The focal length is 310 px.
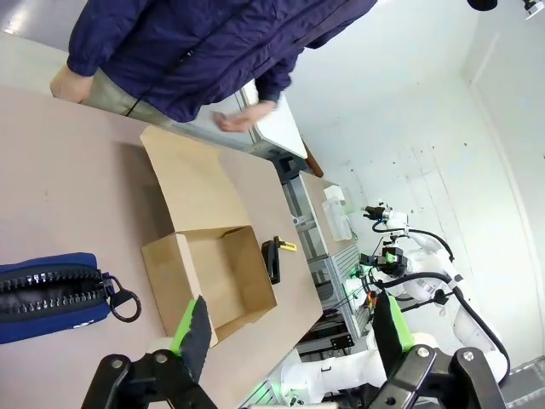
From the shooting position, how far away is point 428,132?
2.996 m

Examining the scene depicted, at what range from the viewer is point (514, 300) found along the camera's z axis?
2.587 metres

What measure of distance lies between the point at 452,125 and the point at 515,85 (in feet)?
2.940

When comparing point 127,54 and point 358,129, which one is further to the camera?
point 358,129

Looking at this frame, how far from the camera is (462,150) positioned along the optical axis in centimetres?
284.9

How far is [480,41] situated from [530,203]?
1.746 metres

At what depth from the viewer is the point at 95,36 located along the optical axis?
0.375 metres

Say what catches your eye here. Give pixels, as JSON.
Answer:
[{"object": "black stapler", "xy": [271, 260]}]

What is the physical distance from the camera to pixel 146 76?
0.545m

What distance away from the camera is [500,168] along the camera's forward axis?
104.91 inches

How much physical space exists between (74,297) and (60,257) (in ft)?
0.145

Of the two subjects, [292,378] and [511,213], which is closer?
[292,378]

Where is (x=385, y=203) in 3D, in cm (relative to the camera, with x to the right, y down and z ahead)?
(122.4, -6.6, 322.4)

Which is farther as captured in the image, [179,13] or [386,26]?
[386,26]

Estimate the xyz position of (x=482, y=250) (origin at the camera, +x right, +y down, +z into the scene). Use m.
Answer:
(2.253, 0.440, 2.773)

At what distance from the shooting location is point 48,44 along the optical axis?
1.309 meters

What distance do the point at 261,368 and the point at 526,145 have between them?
10.430 ft

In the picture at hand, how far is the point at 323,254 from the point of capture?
1.912 m
